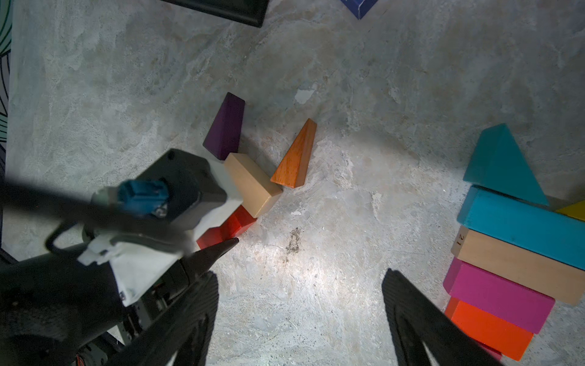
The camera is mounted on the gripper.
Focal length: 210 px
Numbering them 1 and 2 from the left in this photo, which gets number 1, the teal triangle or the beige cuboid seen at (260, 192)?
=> the beige cuboid
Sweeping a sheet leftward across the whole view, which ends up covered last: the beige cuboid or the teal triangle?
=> the beige cuboid
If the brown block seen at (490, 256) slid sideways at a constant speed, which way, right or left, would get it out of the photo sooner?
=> right
